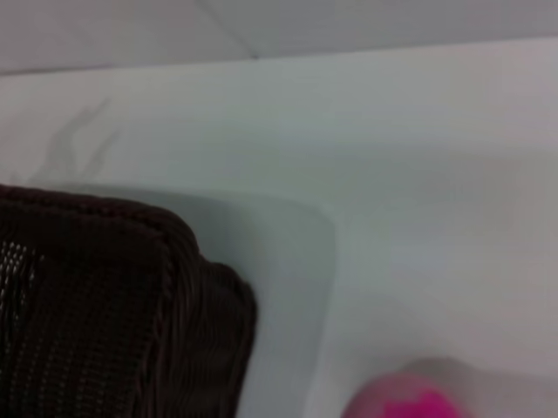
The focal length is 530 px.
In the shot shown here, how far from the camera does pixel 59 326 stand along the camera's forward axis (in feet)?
1.378

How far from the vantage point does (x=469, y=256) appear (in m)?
0.288

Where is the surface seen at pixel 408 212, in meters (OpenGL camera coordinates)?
(0.073, -0.002, -0.314)

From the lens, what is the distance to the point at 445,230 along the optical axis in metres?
0.299

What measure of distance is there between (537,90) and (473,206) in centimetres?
7.5

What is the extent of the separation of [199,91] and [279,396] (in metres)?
0.257

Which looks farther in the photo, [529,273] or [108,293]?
[108,293]

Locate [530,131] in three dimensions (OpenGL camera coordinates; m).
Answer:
(0.135, 0.043, -0.294)

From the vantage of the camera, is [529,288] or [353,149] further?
[353,149]

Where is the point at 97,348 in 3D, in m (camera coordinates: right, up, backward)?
(-0.138, -0.102, -0.392)

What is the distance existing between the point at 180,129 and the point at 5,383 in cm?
25.2

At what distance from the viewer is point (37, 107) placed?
0.577 m

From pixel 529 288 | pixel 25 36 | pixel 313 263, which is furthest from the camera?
pixel 25 36

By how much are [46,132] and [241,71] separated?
0.805 feet

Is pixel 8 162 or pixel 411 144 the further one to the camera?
pixel 8 162

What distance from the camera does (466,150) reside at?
0.309m

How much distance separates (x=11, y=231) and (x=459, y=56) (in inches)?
13.72

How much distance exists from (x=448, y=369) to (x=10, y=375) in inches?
13.66

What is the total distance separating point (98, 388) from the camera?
0.378 metres

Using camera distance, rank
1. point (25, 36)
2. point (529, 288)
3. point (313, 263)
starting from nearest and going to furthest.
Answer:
point (529, 288) < point (313, 263) < point (25, 36)

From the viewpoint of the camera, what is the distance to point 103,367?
0.383 meters

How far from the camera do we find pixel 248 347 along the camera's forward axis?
33.2 cm

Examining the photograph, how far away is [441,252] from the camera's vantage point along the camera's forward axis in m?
0.296
